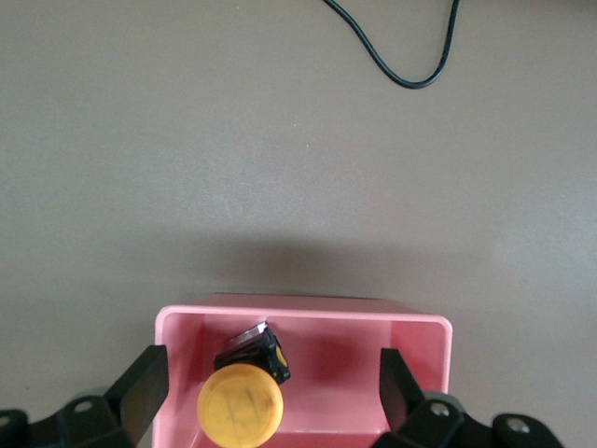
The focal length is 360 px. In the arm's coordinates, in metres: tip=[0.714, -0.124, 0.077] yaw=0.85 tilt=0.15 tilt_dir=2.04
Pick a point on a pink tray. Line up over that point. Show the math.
Pink tray: pixel (332, 338)
Where the gripper would land: (277, 318)
Offset right in the image ≈ 0.037 m
Offset up in the image ≈ -0.015 m
Image right, in the arm's axes = (cos(yaw), sin(yaw)) = (cos(0.85), sin(0.85)) = (0.660, 0.751)
Image up, in the arm's axes = (-sin(yaw), cos(yaw)) = (-0.751, 0.660)
Move = offset right * image right + offset up * image up = 0.037 * (0.660, 0.751) + (-0.015) * (-0.751, 0.660) = (0.036, 0.018) m
New position = tip + move = (0.714, -0.124) + (0.036, 0.018) = (0.750, -0.106) m
Distance to move = sqrt(0.036^2 + 0.018^2) = 0.040 m
Lined up before moving (within 0.02 m)? 0.040 >= 0.02, so no
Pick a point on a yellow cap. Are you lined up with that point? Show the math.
Yellow cap: pixel (239, 405)
Where the gripper would land: (277, 318)
Offset right in the image ≈ -0.018 m
Offset up in the image ≈ -0.021 m
Image right, in the arm's axes = (cos(yaw), sin(yaw)) = (cos(0.85), sin(0.85)) = (0.660, 0.751)
Image up, in the arm's axes = (-sin(yaw), cos(yaw)) = (-0.751, 0.660)
Move = offset right * image right + offset up * image up = -0.018 * (0.660, 0.751) + (-0.021) * (-0.751, 0.660) = (0.004, -0.027) m
New position = tip + move = (0.714, -0.124) + (0.004, -0.027) = (0.718, -0.151) m
Distance to move = sqrt(0.004^2 + (-0.027)^2) = 0.027 m
Lined up (within 0.02 m)? 0.027 >= 0.02, so no
